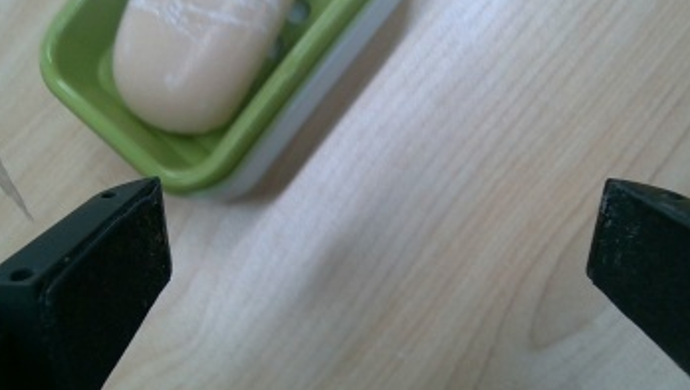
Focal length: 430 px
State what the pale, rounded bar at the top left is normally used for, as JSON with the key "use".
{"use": "washing hands or body"}
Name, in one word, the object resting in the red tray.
Soap (the tray is green)
What distance separates the green soap dish @ (213, 159) from the point at (629, 145)?
14.2 centimetres
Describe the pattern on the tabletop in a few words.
Light wood grain
